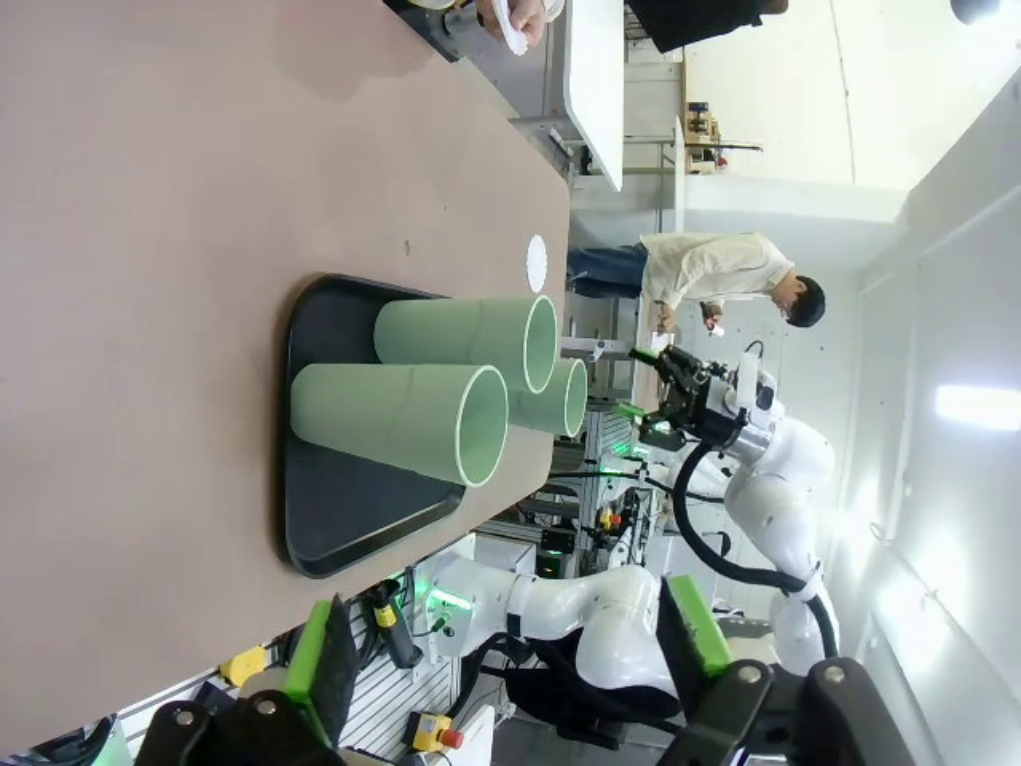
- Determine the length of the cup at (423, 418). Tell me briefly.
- Looks like 17.0 cm.
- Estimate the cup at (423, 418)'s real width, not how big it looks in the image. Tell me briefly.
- It's about 7.1 cm across.
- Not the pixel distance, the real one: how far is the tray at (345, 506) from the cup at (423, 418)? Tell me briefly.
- The distance is about 19.9 cm.
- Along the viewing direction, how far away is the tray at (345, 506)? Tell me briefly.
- Depth: 52.3 cm.
